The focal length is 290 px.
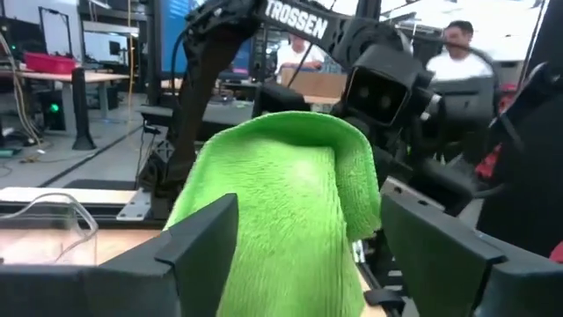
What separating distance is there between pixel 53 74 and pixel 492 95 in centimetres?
477.6

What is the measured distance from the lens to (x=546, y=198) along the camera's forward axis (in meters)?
1.717

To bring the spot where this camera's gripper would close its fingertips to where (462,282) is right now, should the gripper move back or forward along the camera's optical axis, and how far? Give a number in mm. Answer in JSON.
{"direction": "back", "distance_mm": 45}

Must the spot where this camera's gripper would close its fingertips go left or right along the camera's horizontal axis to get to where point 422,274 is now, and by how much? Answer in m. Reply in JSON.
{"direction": "right", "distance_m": 0.029}

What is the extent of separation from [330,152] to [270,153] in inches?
1.37

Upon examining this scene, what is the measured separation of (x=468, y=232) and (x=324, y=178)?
0.253 feet

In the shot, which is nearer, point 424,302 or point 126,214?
point 424,302

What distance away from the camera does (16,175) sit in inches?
106.41

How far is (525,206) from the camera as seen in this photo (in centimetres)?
184.8

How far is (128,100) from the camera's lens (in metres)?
5.182

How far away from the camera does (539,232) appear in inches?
68.88

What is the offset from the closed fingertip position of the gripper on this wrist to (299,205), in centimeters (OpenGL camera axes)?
(-0.3, -0.1, -2.1)

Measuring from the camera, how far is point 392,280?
652 millimetres

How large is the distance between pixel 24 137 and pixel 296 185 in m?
4.703

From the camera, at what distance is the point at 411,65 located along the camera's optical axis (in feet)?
0.754

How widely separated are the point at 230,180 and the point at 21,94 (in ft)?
15.470

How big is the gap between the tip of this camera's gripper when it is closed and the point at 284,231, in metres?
0.021

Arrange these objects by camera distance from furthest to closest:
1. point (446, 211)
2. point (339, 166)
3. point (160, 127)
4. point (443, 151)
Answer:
point (160, 127), point (443, 151), point (446, 211), point (339, 166)

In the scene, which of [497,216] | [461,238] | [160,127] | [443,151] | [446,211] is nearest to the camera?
[461,238]

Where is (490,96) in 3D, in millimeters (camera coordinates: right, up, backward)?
(190, 60, -259)

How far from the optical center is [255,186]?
5.35 inches

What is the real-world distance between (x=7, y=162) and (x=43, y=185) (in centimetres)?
85.1

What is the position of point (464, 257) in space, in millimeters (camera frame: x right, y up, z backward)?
(41, -22, -63)

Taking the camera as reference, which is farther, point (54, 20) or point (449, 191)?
point (54, 20)

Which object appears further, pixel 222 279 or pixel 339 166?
pixel 339 166

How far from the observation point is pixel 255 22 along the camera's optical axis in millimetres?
381

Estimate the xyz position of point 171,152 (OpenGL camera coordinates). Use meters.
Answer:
(-0.200, 0.016, -0.510)
